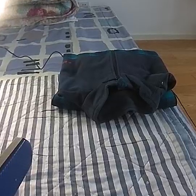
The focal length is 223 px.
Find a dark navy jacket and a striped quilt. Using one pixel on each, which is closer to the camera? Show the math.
Dark navy jacket: pixel (116, 83), depth ≈ 53.0 cm
Striped quilt: pixel (71, 170), depth ≈ 38.9 cm
Depths: 38.9 < 53.0
Closer: striped quilt
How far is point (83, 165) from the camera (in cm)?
40.0
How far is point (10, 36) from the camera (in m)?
1.022
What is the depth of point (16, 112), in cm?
52.7
